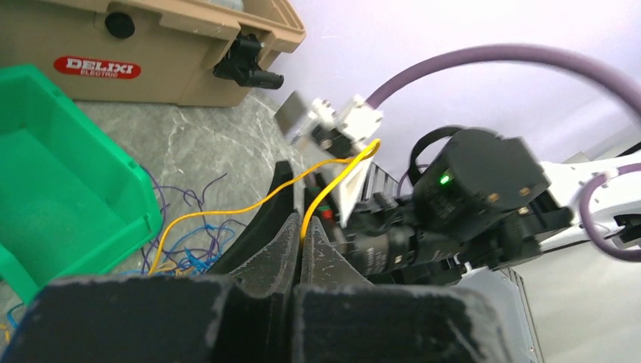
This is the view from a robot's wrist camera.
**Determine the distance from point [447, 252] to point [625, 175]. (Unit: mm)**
Somewhere around 199 millimeters.

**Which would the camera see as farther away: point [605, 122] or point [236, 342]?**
Point [605, 122] is the farther one.

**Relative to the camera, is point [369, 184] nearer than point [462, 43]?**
no

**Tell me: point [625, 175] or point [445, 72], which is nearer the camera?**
Point [625, 175] is nearer the lens.

